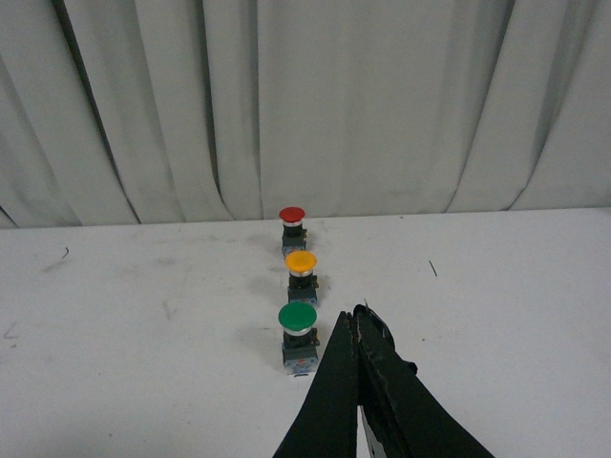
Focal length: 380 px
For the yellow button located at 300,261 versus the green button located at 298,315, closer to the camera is the green button.
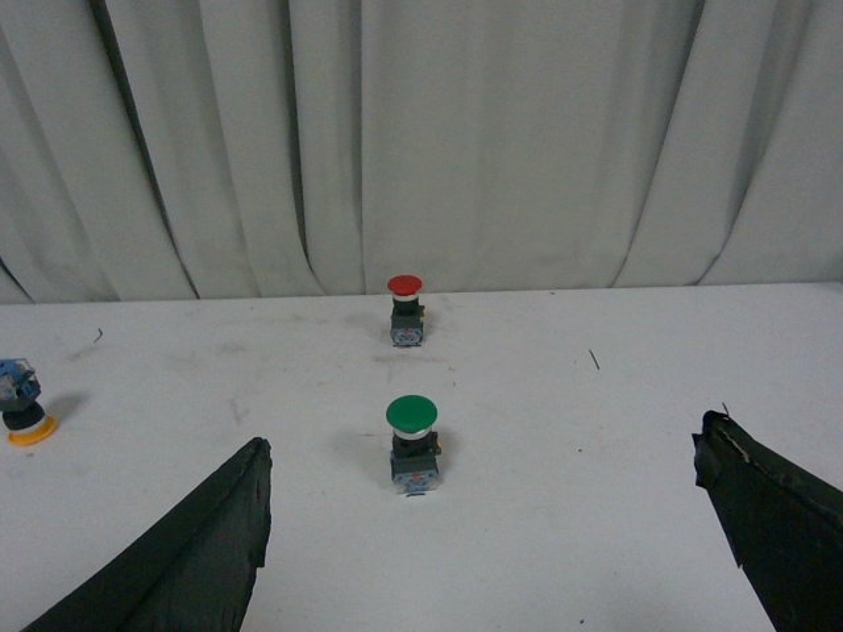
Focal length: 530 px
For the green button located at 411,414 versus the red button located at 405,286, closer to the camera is the green button.
